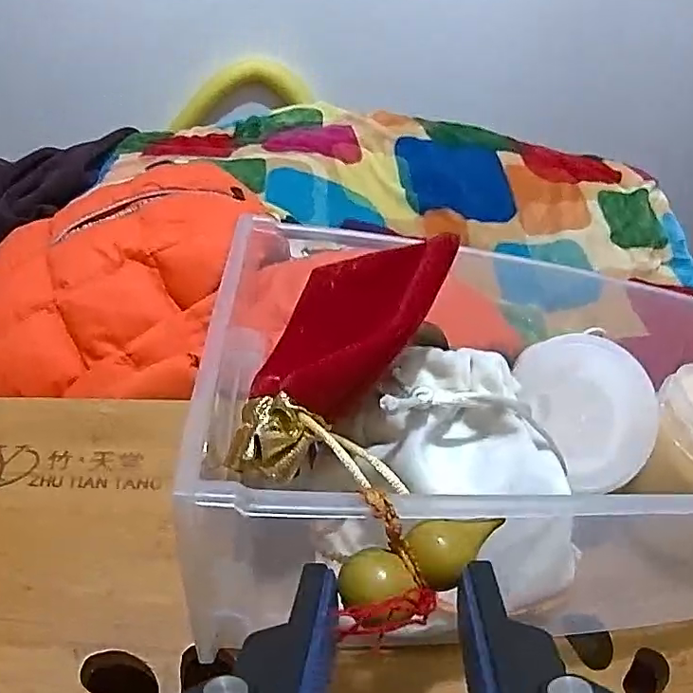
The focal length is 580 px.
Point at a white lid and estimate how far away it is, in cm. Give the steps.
Pixel: (588, 388)
Edge pixels: (558, 336), (634, 477)
Apparent span = √((634 - 558)² + (477 - 336)²) = 160 px
True span ≈ 6.3 cm
Depth = focal length · true span / apparent span = 580 · 6.3 / 160 = 22.8 cm
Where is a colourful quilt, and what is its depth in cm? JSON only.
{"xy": [324, 165], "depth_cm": 70.3}
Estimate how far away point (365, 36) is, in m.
1.300
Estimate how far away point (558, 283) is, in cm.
26.7
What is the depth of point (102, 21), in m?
1.094
